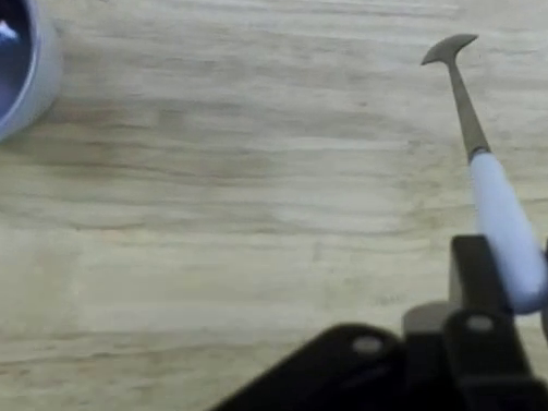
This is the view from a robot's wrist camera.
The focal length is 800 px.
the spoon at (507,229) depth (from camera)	0.17 m
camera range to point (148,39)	0.40 m
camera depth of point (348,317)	0.43 m
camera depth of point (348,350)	0.12 m
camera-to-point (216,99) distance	0.41 m
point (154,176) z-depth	0.41 m
